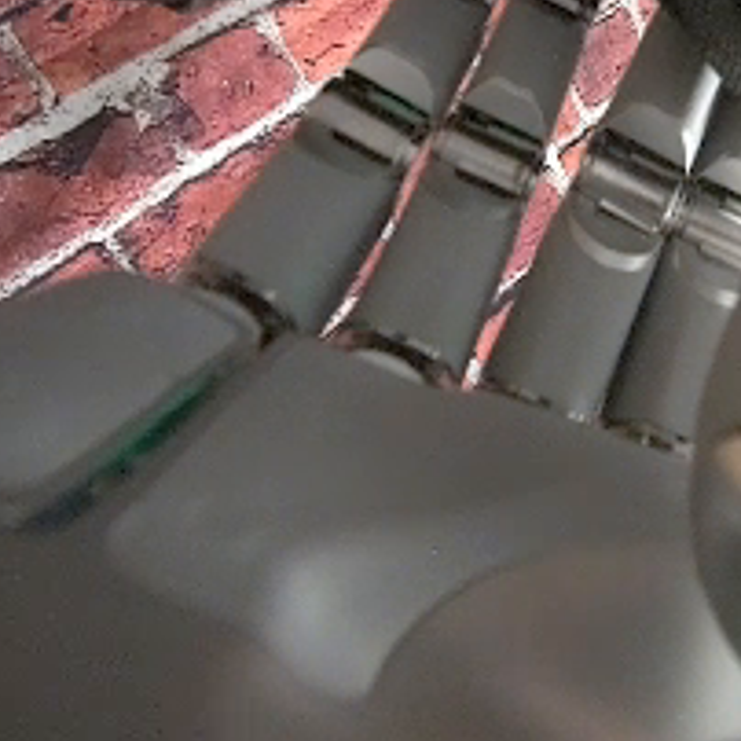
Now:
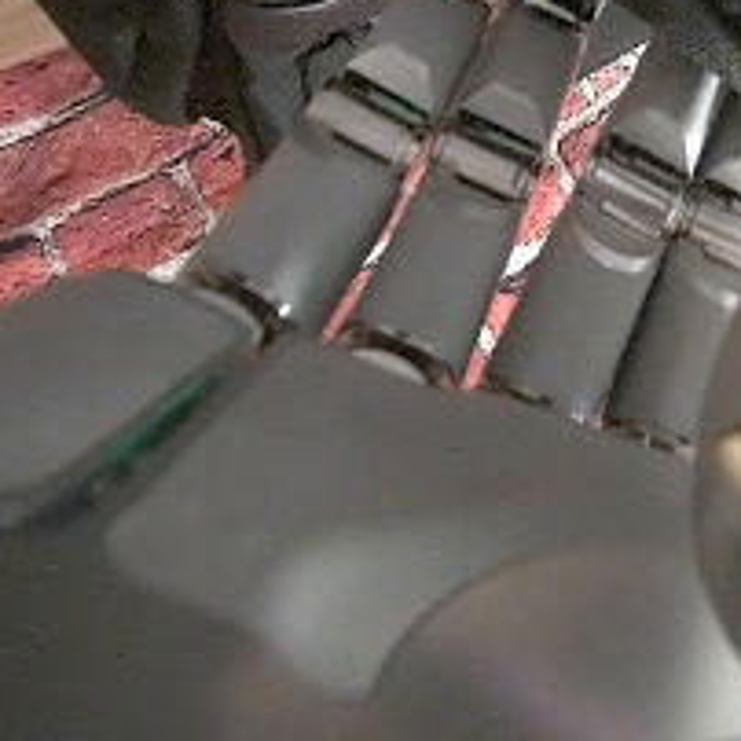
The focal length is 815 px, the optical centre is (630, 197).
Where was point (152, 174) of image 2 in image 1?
out of view
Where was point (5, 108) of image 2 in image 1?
out of view
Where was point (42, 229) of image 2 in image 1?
out of view
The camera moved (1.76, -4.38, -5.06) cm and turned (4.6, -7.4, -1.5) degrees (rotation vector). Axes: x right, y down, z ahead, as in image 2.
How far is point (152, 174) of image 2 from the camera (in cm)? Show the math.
In image 1: out of view, so can't triangulate
Depth by eye: about 61.1 cm
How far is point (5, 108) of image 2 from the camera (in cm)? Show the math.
In image 1: out of view, so can't triangulate
Depth by eye: about 58.3 cm
